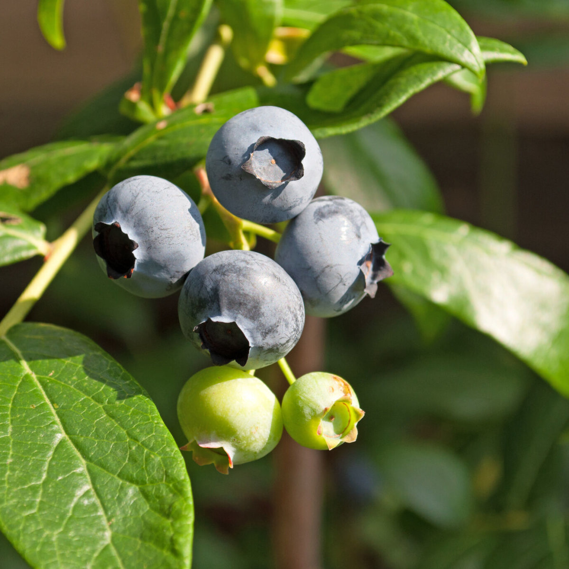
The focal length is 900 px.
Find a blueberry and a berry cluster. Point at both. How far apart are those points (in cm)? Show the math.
Blueberry: pixel (241, 309), depth ≈ 10.0 cm
Berry cluster: pixel (249, 282), depth ≈ 10.1 cm
Offset in the image plane ≈ 0.3 cm
Depth offset = 10.1 − 10.0 = 0.1 cm
Distance = √(offset in the image plane² + depth offset²) = √(0.3² + 0.1²) = 0.3 cm
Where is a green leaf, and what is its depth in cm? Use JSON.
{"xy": [383, 93], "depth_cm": 12.2}
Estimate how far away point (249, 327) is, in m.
0.100
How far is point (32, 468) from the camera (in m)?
0.101
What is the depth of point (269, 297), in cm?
10.1
